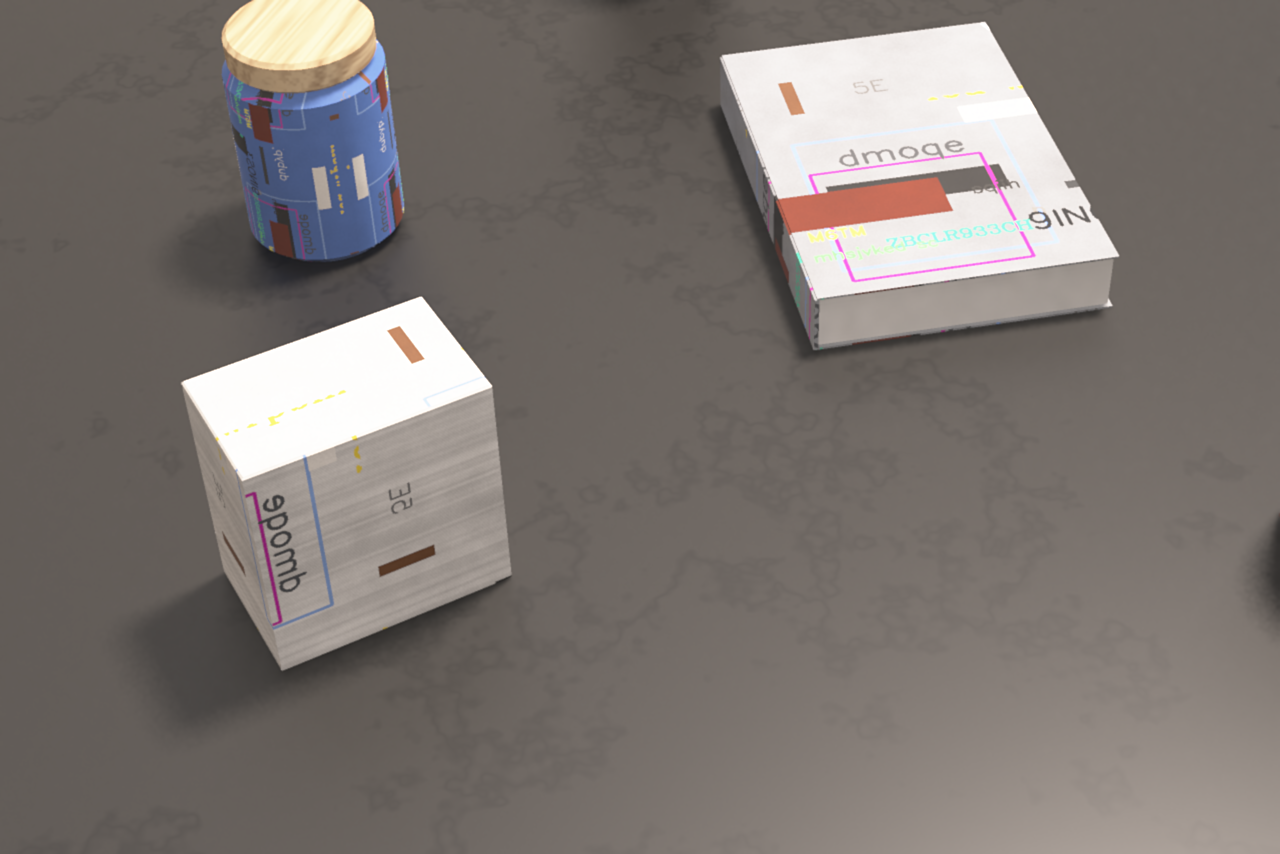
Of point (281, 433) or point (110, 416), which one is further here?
point (110, 416)

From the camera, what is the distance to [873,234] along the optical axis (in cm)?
95.6

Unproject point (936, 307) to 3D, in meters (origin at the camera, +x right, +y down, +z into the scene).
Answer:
(0.127, -0.051, 0.942)

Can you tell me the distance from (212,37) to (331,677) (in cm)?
46.4

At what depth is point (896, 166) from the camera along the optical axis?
3.262 feet

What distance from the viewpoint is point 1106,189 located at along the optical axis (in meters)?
1.023

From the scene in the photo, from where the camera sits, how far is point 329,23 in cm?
95.3

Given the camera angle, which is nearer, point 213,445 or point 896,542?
point 213,445

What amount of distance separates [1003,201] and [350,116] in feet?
0.950

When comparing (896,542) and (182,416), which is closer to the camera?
(896,542)

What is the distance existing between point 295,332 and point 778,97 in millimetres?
257

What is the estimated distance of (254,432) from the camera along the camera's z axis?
767 millimetres

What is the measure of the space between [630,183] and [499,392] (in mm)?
159

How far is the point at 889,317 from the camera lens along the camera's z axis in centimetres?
94.1

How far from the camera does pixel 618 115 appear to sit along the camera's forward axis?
42.64 inches

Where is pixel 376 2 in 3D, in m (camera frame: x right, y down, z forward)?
(-0.141, -0.227, 1.172)

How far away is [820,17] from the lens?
3.758ft
